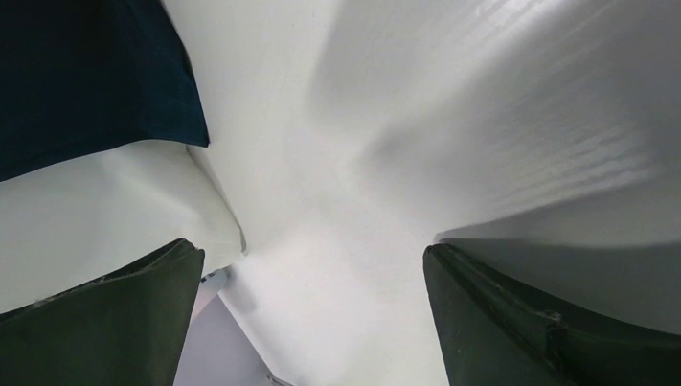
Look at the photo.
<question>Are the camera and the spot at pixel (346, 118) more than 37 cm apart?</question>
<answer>no</answer>
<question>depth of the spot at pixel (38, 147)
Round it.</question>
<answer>about 24 cm</answer>
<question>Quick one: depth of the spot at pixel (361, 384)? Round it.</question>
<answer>about 34 cm</answer>
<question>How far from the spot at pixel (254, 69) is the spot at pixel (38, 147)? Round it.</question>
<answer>about 16 cm</answer>
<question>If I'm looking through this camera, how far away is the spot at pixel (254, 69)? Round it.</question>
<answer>about 19 cm</answer>
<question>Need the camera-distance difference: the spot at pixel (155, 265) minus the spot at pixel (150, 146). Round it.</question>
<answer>about -19 cm</answer>
